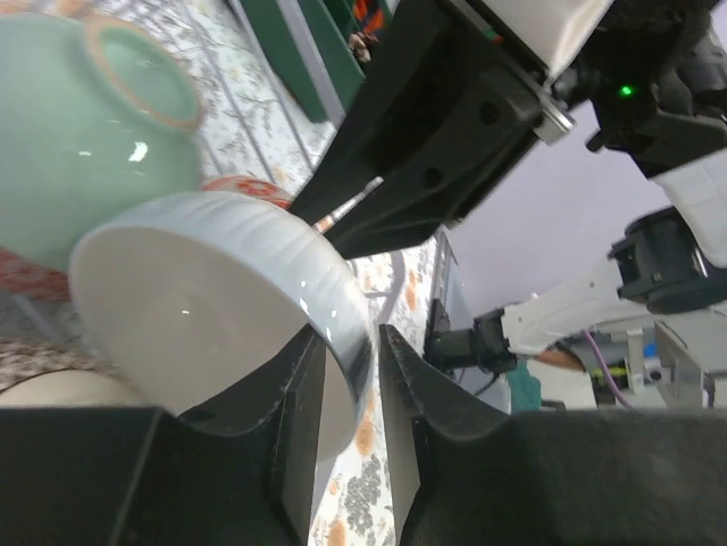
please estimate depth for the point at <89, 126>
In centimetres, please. 15.7 centimetres.
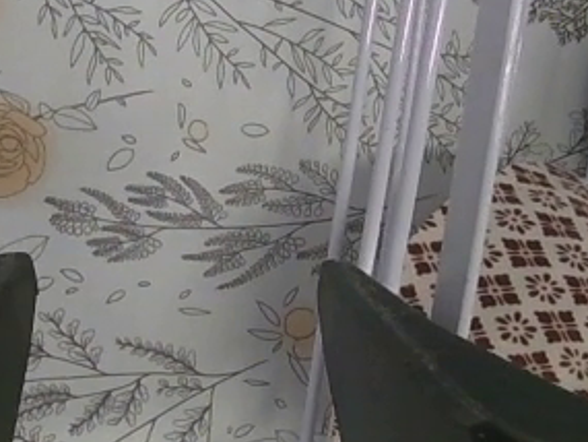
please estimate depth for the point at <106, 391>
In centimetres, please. 23.9 centimetres.
